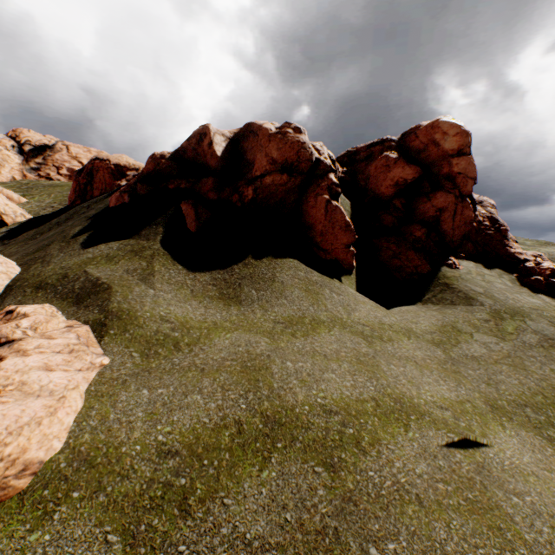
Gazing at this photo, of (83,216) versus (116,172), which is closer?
(83,216)

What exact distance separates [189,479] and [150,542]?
0.78 metres

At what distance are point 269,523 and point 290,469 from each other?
0.78m

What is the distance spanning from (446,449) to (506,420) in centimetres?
297

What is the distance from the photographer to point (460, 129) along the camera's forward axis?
15.3 m

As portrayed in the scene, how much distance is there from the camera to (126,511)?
12.6ft

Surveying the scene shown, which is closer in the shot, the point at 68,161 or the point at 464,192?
the point at 464,192

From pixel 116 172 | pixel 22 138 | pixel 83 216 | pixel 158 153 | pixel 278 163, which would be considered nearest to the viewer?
pixel 278 163

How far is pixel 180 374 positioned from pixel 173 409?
2.72ft

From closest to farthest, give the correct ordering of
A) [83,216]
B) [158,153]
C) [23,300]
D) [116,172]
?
[23,300], [83,216], [158,153], [116,172]

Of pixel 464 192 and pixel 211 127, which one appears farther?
pixel 464 192

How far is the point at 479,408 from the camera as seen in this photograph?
23.3ft

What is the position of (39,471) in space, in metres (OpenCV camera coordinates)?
(-3.39, 2.76, 3.96)

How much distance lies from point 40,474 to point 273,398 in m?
3.68

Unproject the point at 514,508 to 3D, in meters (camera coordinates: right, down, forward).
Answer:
(3.96, 3.86, 4.64)

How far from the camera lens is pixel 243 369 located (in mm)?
6062

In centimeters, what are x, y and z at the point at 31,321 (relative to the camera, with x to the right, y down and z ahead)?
(-559, 99, 630)

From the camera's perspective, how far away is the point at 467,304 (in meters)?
12.4

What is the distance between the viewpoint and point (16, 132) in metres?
44.9

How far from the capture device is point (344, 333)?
828 cm

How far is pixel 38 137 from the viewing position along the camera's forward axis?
1820 inches

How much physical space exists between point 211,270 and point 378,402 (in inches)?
246

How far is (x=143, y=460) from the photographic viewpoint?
172 inches
